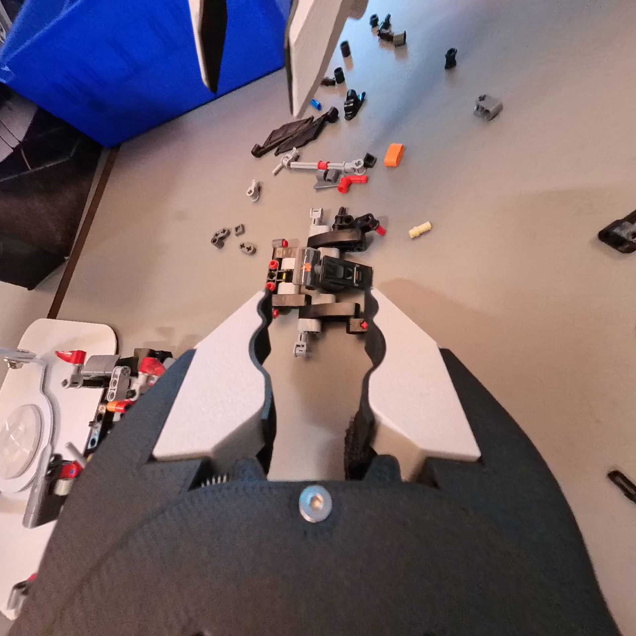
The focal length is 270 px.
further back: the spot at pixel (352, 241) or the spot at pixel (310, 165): The spot at pixel (310, 165).
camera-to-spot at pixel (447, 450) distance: 0.061 m.
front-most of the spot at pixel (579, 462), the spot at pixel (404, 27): The spot at pixel (579, 462).
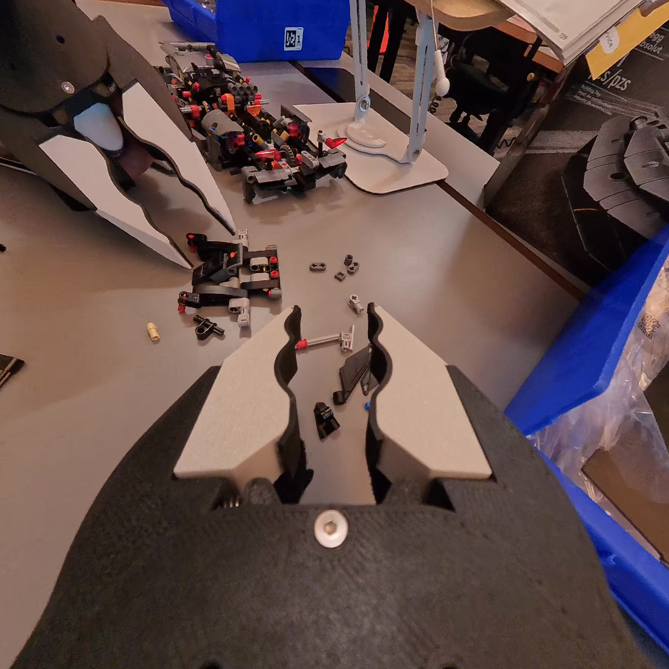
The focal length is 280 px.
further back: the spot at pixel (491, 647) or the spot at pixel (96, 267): The spot at pixel (96, 267).
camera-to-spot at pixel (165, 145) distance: 0.194 m.
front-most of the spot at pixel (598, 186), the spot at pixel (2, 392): The spot at pixel (2, 392).
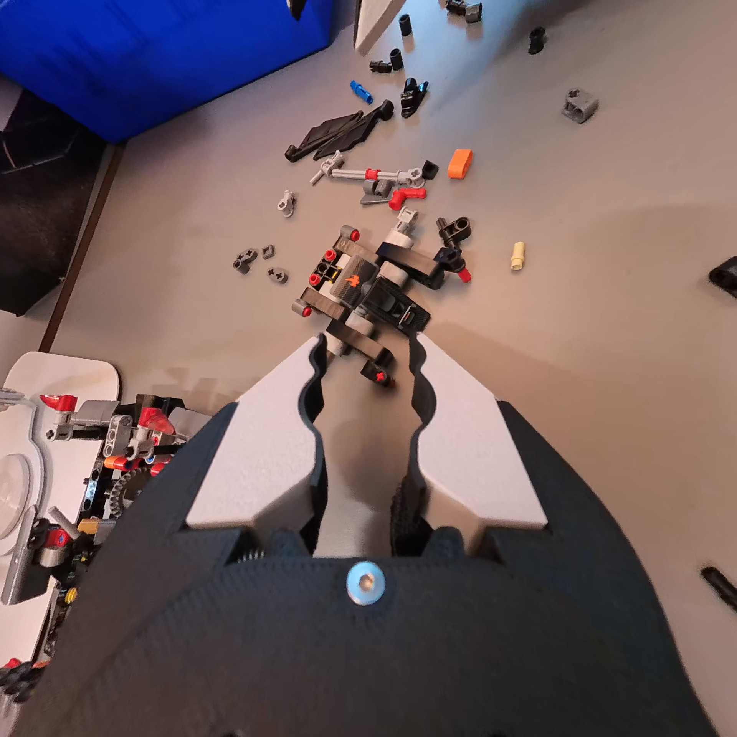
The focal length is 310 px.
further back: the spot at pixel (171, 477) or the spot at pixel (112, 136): The spot at pixel (112, 136).
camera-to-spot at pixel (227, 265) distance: 0.223 m.
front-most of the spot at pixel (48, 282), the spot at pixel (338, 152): The spot at pixel (338, 152).
